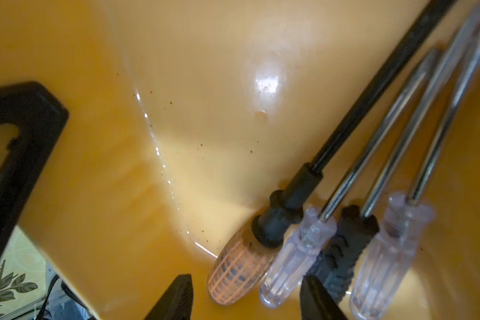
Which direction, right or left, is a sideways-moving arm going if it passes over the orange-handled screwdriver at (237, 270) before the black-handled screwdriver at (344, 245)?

Right.

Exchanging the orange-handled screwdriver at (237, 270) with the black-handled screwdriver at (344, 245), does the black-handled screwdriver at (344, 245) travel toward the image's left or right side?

Left.

